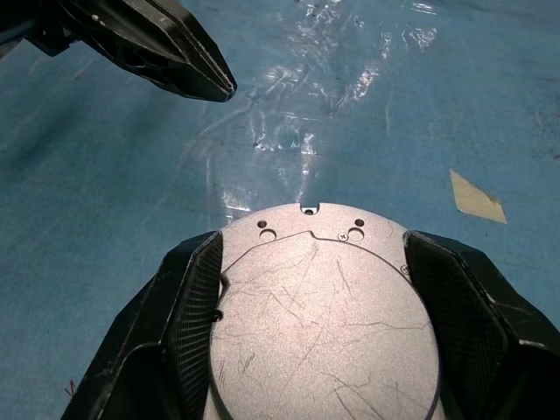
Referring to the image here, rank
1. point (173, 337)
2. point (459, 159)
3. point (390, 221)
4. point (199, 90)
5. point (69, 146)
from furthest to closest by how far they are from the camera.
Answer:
1. point (459, 159)
2. point (69, 146)
3. point (199, 90)
4. point (390, 221)
5. point (173, 337)

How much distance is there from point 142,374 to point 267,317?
0.031 metres

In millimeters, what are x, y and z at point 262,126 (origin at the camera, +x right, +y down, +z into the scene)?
(-8, -47, 191)

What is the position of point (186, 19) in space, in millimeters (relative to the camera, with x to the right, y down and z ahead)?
(-32, -69, 124)

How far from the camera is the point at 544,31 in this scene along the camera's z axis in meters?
0.299

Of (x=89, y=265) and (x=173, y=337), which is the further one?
(x=89, y=265)

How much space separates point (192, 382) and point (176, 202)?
9.8 centimetres

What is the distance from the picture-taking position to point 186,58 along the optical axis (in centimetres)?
12.1

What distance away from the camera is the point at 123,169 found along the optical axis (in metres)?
0.163

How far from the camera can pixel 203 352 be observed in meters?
0.077

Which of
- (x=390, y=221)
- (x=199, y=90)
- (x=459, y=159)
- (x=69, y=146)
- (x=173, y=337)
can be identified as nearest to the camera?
(x=173, y=337)

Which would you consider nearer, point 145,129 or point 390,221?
point 390,221

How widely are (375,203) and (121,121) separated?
5.42 inches

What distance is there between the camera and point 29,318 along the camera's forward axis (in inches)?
4.70

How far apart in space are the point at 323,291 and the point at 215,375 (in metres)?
0.032

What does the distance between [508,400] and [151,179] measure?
149 mm

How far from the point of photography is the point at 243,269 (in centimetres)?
9.3

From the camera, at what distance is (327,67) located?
232mm

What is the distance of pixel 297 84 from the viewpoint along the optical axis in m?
0.217

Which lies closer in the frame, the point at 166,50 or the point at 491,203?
the point at 166,50

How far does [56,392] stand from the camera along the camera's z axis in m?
0.108

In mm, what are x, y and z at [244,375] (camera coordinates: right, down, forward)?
(-7, 35, 74)

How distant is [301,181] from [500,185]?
109 mm
